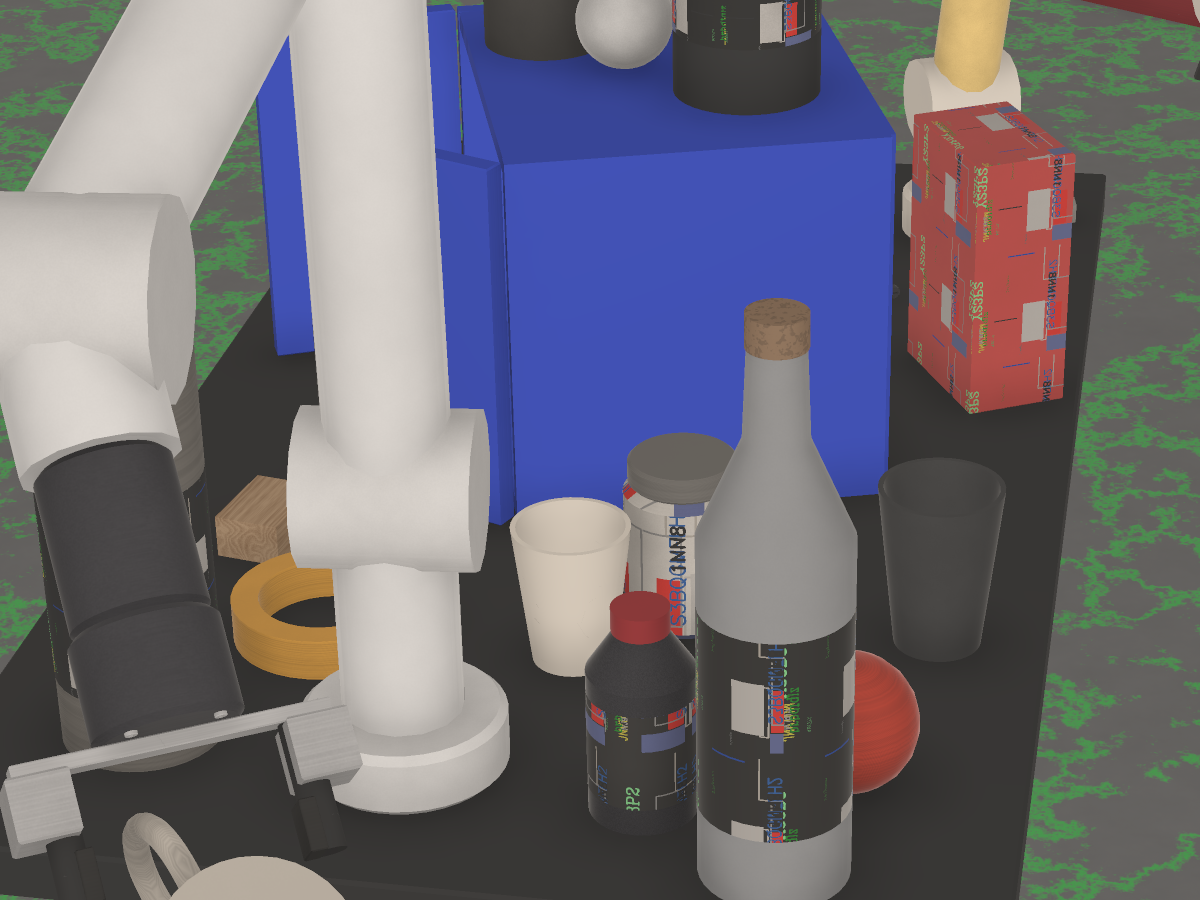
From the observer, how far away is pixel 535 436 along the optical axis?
1809 millimetres

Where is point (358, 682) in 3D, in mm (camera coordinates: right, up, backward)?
(-123, -118, -1558)

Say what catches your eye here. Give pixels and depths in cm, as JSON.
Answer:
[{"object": "block", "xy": [255, 522], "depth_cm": 179.0}]

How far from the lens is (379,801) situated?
5.106ft

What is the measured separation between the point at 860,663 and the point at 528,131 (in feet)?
1.333

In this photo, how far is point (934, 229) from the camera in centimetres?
195.6

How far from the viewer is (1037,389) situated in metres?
1.959

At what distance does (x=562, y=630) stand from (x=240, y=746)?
0.184m

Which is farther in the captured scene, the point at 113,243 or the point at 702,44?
the point at 702,44

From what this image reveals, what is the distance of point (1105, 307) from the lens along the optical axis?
12.736 ft

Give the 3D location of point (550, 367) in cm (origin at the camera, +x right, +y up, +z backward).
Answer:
(-2.9, 4.8, -179.0)

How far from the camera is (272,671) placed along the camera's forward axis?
1688 millimetres

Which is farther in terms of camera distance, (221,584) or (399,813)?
(221,584)

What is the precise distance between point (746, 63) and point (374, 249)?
0.414 metres

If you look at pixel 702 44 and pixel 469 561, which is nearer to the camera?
pixel 469 561

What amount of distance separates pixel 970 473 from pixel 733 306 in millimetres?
189

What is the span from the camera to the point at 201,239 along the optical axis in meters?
4.137

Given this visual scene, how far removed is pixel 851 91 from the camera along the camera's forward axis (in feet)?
5.976
